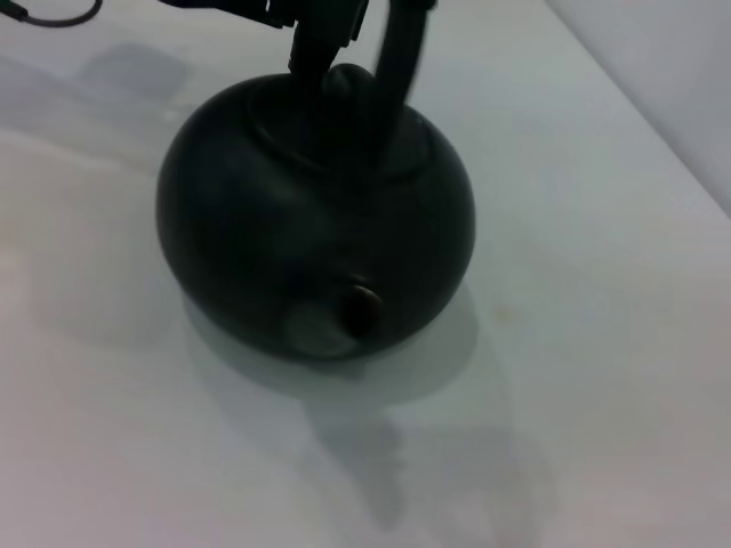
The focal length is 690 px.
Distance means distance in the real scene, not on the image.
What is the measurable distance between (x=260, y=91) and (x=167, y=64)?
8.93 inches

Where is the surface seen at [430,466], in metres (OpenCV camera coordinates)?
(0.022, 0.075, 0.273)

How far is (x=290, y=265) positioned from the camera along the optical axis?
22.9 centimetres

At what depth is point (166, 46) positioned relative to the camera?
45.9cm

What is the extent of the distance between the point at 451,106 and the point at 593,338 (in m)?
0.215

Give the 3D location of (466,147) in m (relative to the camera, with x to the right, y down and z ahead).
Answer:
(0.061, -0.084, 0.456)

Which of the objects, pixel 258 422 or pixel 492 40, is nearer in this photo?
pixel 258 422

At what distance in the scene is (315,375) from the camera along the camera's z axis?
0.961ft

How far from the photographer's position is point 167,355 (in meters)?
0.282

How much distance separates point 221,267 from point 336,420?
0.083 meters

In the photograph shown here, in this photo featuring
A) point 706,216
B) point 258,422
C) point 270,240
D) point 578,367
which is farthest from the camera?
point 706,216

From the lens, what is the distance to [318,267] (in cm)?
22.8

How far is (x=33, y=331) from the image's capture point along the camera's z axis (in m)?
0.276

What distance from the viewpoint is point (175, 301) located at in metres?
0.304

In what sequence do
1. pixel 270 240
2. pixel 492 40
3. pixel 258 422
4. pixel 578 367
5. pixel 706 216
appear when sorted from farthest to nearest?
pixel 492 40 → pixel 706 216 → pixel 578 367 → pixel 258 422 → pixel 270 240

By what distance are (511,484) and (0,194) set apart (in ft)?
0.864

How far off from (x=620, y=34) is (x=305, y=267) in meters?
0.456

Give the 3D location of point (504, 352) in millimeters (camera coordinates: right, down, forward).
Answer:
(62, 36, 328)

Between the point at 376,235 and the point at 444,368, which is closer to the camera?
the point at 376,235

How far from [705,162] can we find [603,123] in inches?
3.01

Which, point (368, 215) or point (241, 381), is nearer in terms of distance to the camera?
point (368, 215)

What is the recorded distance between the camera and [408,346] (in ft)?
1.040

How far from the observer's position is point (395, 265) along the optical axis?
0.767ft
